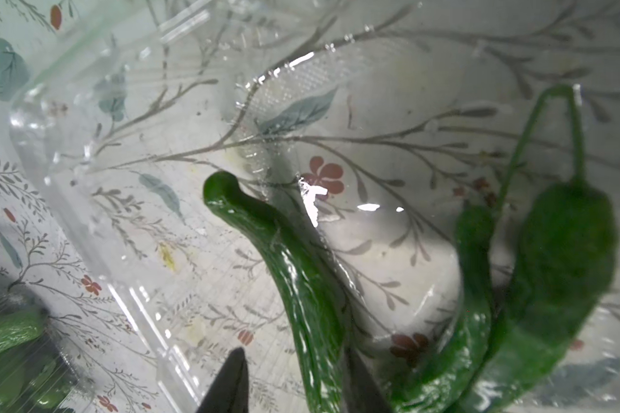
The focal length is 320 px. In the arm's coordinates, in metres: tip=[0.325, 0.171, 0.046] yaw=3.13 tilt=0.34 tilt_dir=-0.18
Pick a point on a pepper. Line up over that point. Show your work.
Pepper: pixel (306, 281)
Where the gripper would land: (320, 311)
Error right in the picture ≈ -0.006 m
Error up in the picture ≈ 0.010 m
Picture right, in the arm's axes = (cos(yaw), sin(yaw)) = (cos(3.13), sin(3.13)) = (-1.000, 0.012)
Picture up, in the arm's axes = (-sin(yaw), cos(yaw)) = (-0.012, -1.000)
Move = error right · picture right + error up · picture up = -0.006 · (-1.000, 0.012) + 0.010 · (-0.012, -1.000) = (0.006, -0.010) m
Target = tip + move = (0.325, 0.171) + (0.006, -0.010) = (0.331, 0.161) m
Length of the move = √(0.006² + (-0.010)²) = 0.012 m
Lined up before the move (within 0.02 m)? 0.012 < 0.02, so yes
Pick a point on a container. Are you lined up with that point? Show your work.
Container: pixel (342, 46)
Where the gripper would land: (320, 311)
Error right in the picture ≈ -0.001 m
Error up in the picture ≈ 0.081 m
Picture right, in the arm's axes = (cos(yaw), sin(yaw)) = (cos(3.13), sin(3.13)) = (-1.000, 0.012)
Picture up, in the arm's axes = (-sin(yaw), cos(yaw)) = (-0.012, -1.000)
Move = error right · picture right + error up · picture up = -0.001 · (-1.000, 0.012) + 0.081 · (-0.012, -1.000) = (0.000, -0.081) m
Target = tip + move = (0.325, 0.171) + (0.000, -0.081) = (0.325, 0.090) m
Length of the move = √(0.000² + (-0.081)²) = 0.081 m
Lined up (within 0.02 m)? 0.081 ≥ 0.02, so no
